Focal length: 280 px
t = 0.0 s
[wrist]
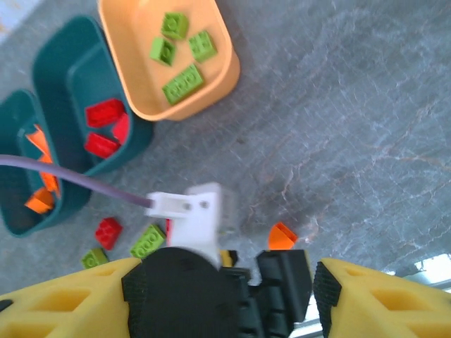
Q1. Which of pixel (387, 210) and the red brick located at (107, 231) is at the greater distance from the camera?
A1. red brick located at (107, 231)

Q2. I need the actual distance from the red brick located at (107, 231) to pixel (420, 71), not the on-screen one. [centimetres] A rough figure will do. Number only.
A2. 49

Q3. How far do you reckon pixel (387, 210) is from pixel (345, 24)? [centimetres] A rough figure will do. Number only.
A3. 23

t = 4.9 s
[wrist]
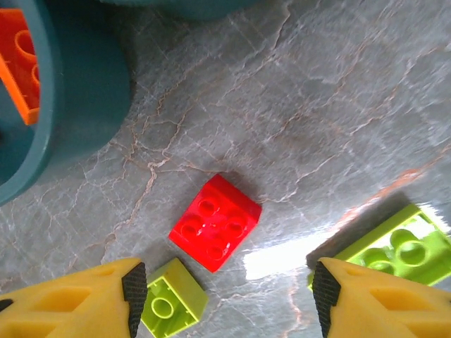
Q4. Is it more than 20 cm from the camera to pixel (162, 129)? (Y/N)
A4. N

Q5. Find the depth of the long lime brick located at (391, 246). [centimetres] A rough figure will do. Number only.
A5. 13

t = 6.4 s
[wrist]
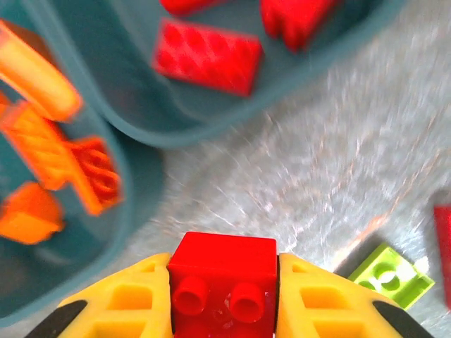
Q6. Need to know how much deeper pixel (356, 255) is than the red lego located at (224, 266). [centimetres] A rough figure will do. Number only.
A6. 10

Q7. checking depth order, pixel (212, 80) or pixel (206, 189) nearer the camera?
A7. pixel (212, 80)

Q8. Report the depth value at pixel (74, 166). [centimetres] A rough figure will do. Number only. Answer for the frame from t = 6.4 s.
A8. 18

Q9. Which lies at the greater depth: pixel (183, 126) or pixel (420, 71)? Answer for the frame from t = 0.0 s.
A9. pixel (183, 126)

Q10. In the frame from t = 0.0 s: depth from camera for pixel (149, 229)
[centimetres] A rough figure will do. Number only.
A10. 43

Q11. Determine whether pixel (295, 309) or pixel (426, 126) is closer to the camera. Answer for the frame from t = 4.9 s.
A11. pixel (426, 126)

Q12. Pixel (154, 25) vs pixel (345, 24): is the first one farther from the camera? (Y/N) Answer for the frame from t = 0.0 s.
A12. Y

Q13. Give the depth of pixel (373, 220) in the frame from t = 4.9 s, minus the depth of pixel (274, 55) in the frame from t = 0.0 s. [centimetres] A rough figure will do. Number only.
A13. -23

